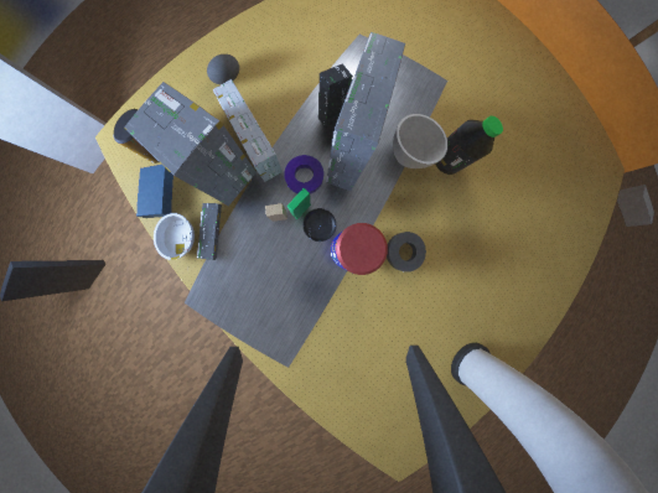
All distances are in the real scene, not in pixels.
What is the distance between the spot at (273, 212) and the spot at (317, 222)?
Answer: roughly 9.1 cm
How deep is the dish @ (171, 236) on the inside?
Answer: roughly 2.2 cm
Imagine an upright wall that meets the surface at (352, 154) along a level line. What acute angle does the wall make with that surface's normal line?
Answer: roughly 90°
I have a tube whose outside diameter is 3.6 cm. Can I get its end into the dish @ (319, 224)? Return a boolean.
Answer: true
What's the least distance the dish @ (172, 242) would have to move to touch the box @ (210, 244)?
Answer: roughly 1.0 cm
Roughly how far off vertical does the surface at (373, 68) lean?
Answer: roughly 90°
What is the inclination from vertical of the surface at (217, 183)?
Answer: roughly 0°
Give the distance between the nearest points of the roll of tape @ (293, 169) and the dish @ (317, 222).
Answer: roughly 2.9 cm
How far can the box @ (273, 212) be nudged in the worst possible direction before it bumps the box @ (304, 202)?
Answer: roughly 0.9 cm
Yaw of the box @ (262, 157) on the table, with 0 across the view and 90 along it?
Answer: roughly 60°
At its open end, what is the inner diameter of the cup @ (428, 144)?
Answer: roughly 8.3 cm
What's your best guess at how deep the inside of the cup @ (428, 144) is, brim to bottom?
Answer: roughly 6.5 cm
